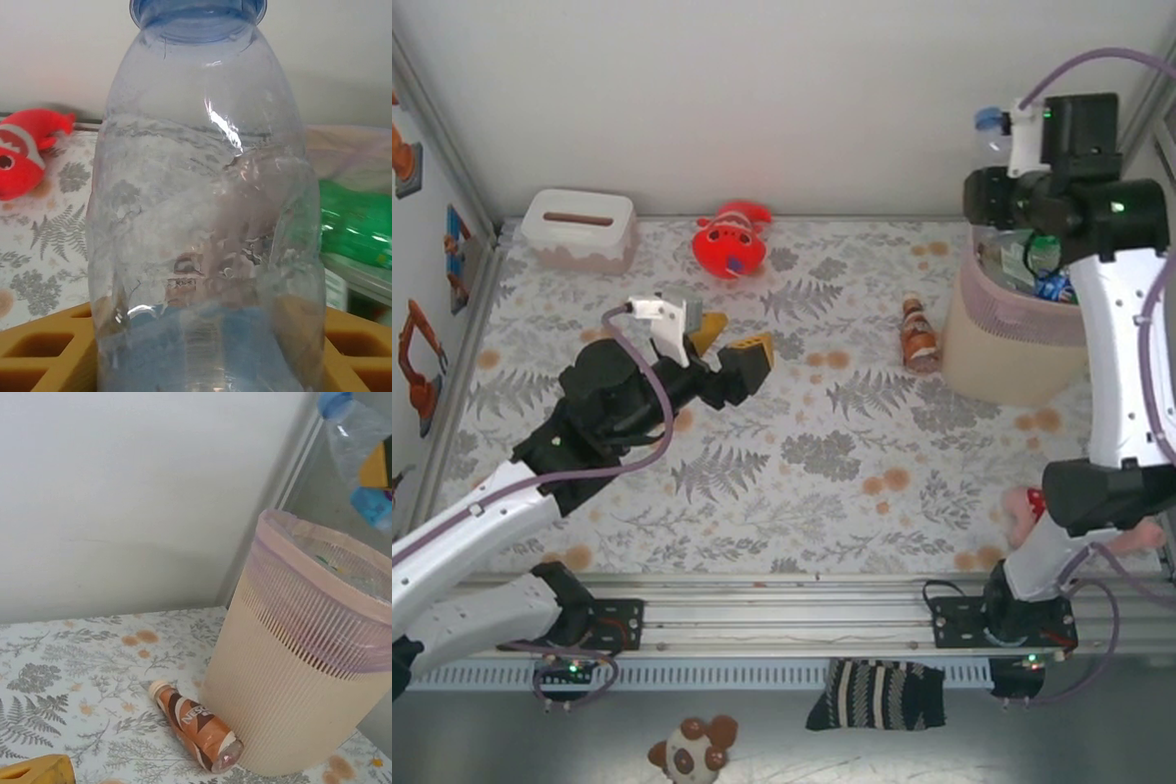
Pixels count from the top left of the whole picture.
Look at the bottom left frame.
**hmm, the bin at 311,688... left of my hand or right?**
Right.

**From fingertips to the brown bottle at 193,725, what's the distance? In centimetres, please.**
41.9 cm.

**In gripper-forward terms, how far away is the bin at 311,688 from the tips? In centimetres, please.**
30.9 cm.

